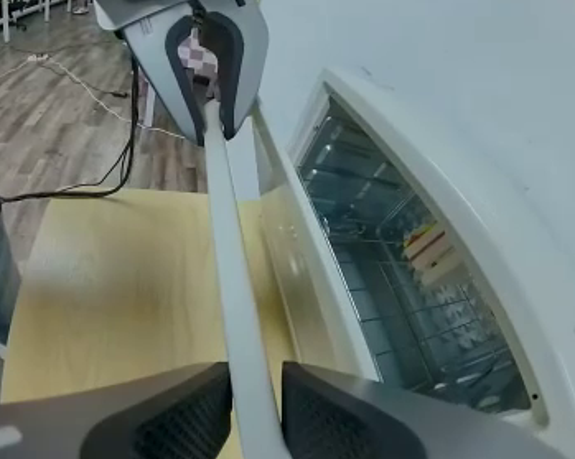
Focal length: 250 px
**Question:** What's the camera depth reading for the spot at 439,260? Measure in centimeters.
**Answer:** I'd say 26.9 centimetres.

**Question:** Ranking the spot at 48,97 and the spot at 122,71 by distance from the camera, which comes out farther?
**Answer:** The spot at 122,71 is deeper.

**Question:** Would the spot at 117,362 be more than 50 centimetres from the camera in this shot? True or false?
**Answer:** false

**Question:** Let me know the depth of the spot at 340,41. Measure in centimeters.
**Answer:** 64.9 centimetres.

